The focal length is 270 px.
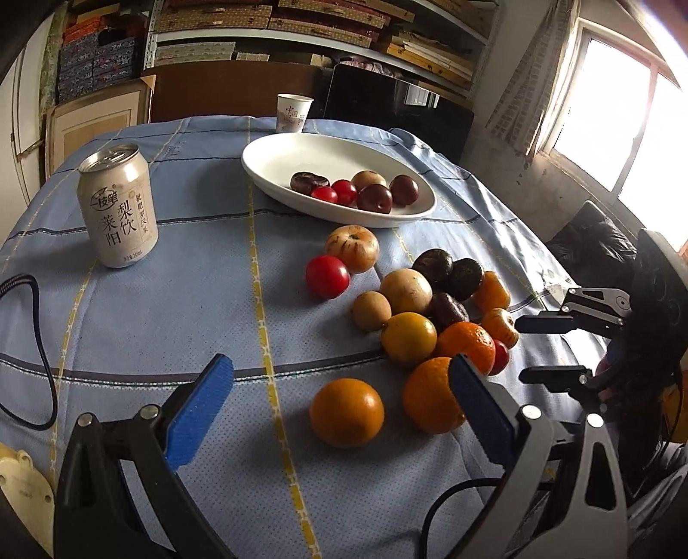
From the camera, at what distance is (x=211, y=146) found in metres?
0.363

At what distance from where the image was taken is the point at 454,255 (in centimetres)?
29.9

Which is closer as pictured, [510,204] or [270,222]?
[270,222]

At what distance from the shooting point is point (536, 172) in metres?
1.118

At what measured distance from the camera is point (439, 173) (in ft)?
1.715

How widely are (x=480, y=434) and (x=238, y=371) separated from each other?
13.2 centimetres

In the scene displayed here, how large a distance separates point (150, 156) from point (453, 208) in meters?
0.505

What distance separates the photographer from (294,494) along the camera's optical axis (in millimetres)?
100

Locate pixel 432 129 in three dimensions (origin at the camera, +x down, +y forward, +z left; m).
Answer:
(-0.917, 1.317, -0.552)

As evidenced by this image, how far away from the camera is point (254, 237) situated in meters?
0.229

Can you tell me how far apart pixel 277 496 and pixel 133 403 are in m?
0.096

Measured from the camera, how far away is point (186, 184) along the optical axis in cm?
26.8

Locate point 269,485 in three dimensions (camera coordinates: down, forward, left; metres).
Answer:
(0.101, 0.101, 0.036)

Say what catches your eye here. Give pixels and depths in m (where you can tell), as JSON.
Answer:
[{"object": "paper cup", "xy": [294, 112], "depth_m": 0.427}, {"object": "pale drink can", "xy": [118, 206], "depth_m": 0.130}, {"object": "black cable", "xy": [38, 343]}, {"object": "white oval plate", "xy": [267, 159], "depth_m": 0.316}, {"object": "orange", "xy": [346, 413], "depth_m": 0.115}]

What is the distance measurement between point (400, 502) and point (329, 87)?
1387mm

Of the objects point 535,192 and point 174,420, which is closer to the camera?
point 174,420

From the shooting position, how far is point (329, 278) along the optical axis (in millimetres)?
185

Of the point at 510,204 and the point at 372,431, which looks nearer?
the point at 372,431
